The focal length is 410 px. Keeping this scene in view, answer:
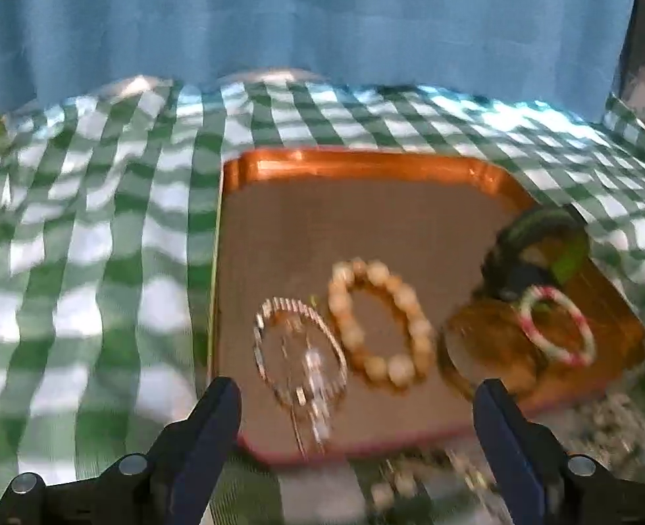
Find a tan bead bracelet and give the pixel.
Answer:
(380,319)

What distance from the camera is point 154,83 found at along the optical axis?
0.471m

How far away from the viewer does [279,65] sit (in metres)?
0.521

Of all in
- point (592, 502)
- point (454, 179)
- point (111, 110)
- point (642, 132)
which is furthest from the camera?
point (642, 132)

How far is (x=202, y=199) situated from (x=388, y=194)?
14.7cm

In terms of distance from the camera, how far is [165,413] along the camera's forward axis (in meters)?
0.161

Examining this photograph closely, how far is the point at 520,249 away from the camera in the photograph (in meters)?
0.207

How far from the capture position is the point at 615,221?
31.9 cm

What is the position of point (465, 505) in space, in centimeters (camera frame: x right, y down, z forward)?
(5.7, 9.9, 13.6)

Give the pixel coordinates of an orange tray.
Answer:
(361,159)

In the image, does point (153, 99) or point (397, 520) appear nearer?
point (397, 520)

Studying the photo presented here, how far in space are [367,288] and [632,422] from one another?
17.0 centimetres

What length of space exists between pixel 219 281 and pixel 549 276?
0.205 m

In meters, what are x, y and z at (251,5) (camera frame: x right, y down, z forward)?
(-0.098, -0.332, 0.445)

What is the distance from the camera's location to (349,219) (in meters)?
0.291

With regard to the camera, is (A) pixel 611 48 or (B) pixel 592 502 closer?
(B) pixel 592 502

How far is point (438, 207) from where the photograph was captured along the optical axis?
0.316m

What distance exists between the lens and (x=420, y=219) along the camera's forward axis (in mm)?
299

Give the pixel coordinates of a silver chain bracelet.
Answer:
(297, 349)

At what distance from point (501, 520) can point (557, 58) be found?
60.6cm
